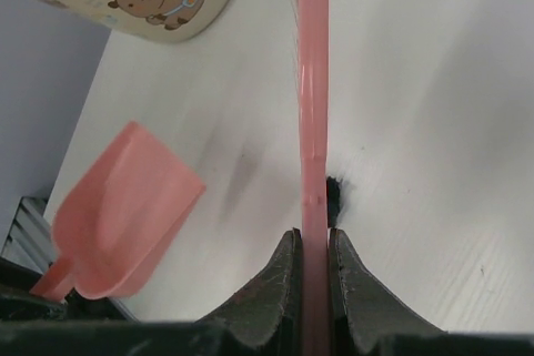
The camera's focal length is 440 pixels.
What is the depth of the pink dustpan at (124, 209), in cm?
35.2
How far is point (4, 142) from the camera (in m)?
0.651
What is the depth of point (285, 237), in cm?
13.5
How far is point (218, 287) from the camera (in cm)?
47.7
